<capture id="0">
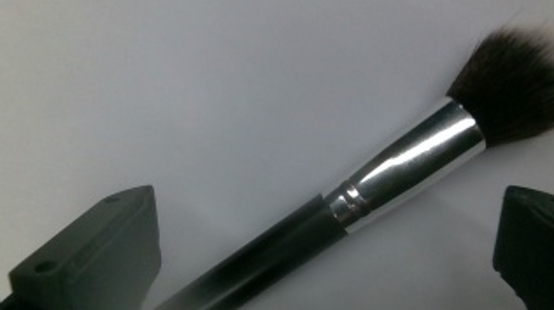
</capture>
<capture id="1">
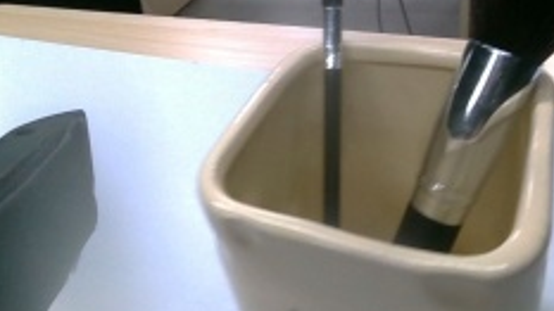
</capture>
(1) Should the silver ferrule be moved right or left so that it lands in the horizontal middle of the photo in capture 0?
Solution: left
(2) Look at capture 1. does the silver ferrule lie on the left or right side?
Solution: right
